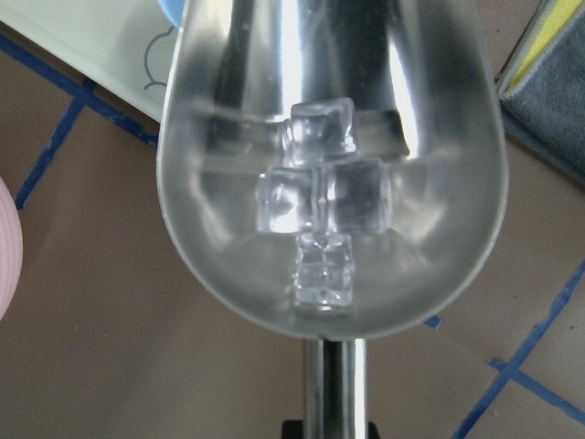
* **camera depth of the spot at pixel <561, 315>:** 33.7 centimetres
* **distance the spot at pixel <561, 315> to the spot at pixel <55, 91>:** 42.4 centimetres
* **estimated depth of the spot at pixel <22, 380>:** 33.3 centimetres
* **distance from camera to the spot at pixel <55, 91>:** 30.6 centimetres
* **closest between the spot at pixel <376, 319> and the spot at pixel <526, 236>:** The spot at pixel <376, 319>
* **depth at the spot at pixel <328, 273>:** 12.8 centimetres
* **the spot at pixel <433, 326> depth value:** 33.5 centimetres
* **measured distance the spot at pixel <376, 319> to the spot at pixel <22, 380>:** 33.4 centimetres
